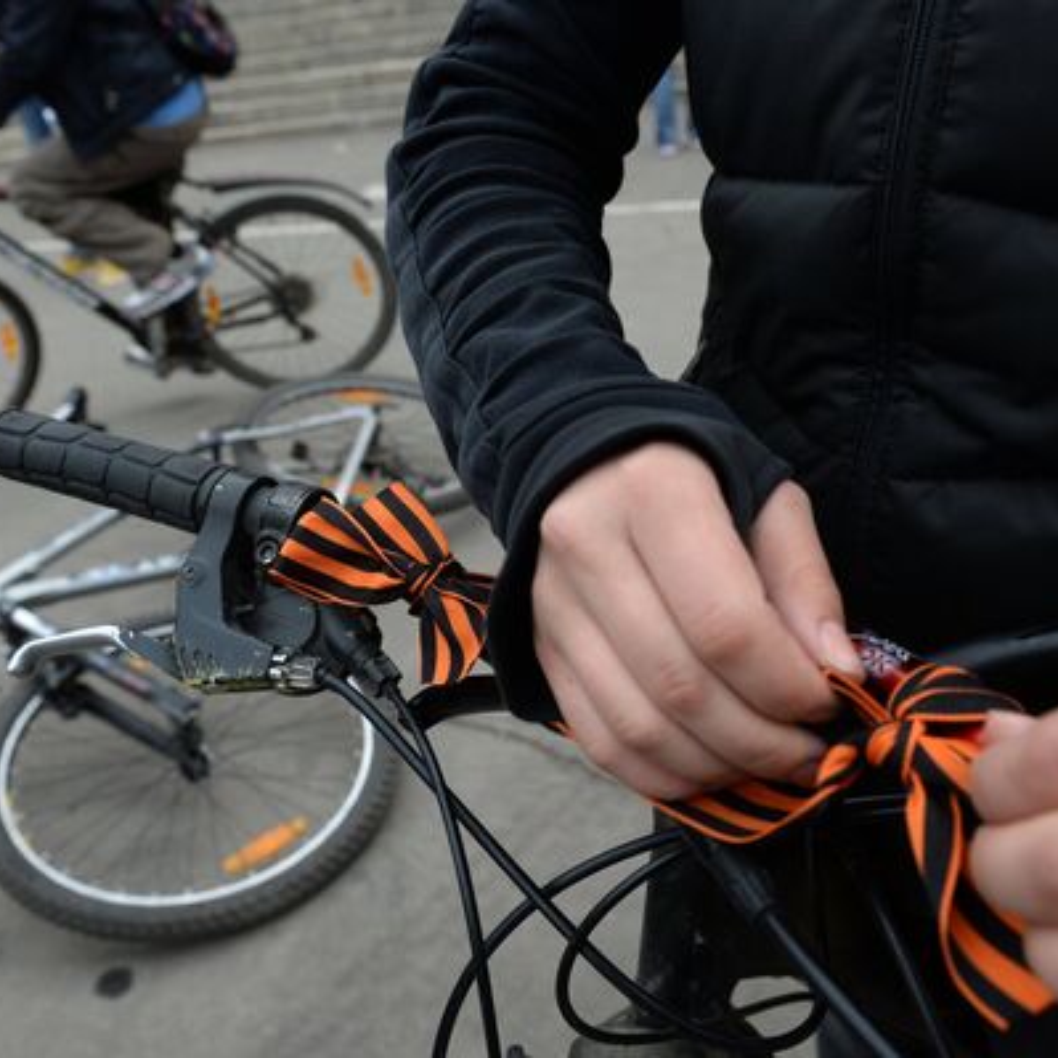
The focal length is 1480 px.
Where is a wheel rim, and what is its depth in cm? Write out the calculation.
Pixel: (176, 802)
Opposite edges: (1, 823), (367, 783)
Size in the image = sqrt((367 - 1)**2 + (823 - 783)**2) = 368 px
True size ~ 55.5 cm
Depth = focal length * true size / size in the image = 1480 * 55.5 / 368 = 223.2 cm
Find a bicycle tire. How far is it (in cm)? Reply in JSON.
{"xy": [147, 884], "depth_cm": 215.3}
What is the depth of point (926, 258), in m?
0.97
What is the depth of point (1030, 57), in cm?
90.9
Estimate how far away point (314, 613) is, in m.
0.99
